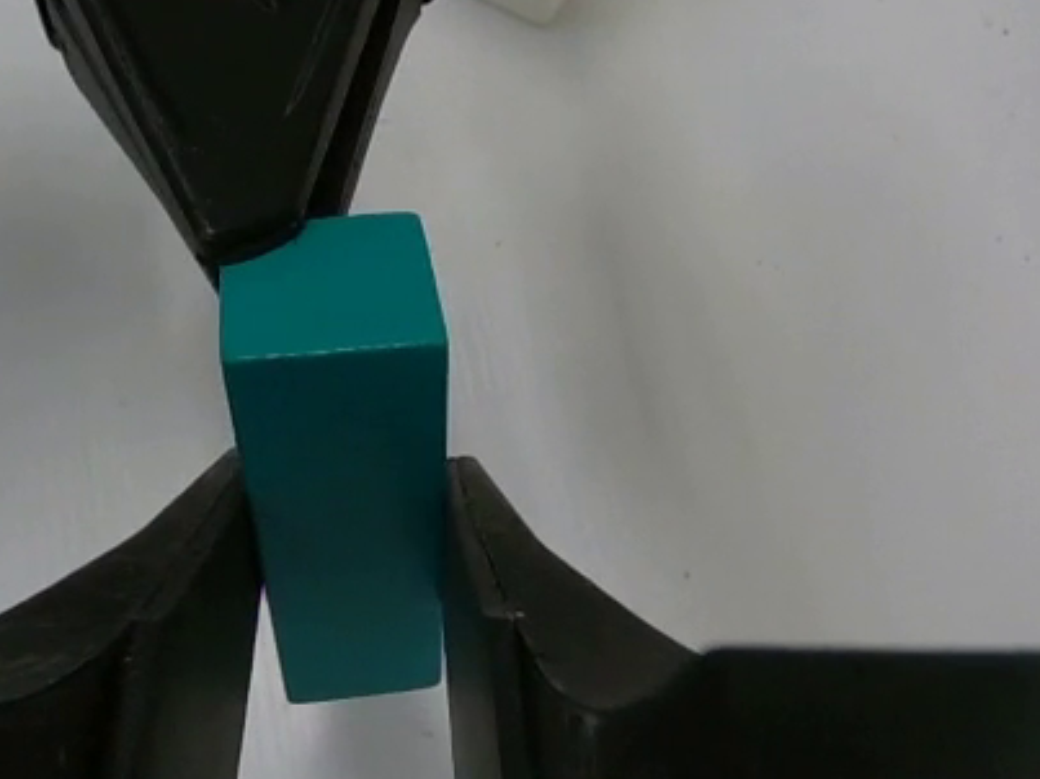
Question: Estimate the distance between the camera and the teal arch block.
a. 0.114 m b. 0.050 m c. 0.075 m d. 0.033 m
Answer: a.

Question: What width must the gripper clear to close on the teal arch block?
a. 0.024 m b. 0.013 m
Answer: a.

